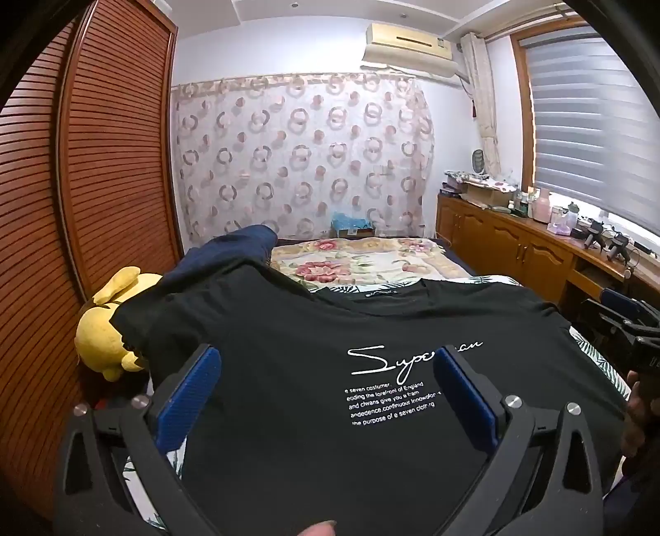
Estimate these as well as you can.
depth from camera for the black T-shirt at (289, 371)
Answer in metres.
0.259

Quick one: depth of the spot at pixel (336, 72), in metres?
1.610

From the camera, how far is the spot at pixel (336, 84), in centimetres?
165.9

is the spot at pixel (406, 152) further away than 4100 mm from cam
No.

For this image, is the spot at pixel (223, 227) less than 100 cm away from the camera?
No.

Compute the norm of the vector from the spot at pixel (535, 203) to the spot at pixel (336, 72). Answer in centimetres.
184.0

